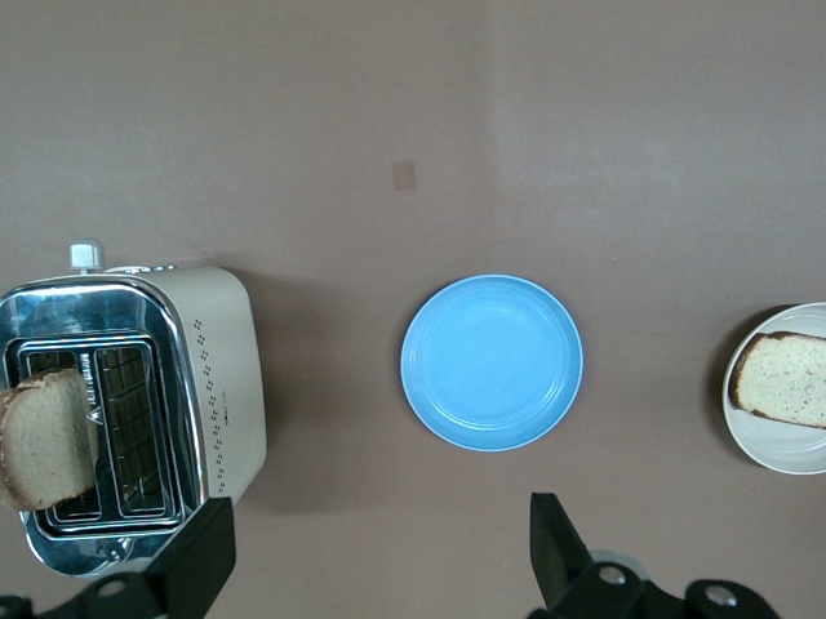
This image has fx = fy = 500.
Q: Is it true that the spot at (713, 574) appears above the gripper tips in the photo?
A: no
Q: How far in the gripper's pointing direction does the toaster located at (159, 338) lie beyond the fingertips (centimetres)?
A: around 21.8cm
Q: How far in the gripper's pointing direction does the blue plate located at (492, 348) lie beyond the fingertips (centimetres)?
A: around 39.7cm
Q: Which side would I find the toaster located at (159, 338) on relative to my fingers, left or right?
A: left
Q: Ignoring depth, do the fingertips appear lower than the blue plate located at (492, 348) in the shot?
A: yes
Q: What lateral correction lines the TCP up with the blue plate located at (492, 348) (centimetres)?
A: 9.3cm to the right
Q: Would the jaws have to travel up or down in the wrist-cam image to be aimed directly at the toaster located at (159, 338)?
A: up
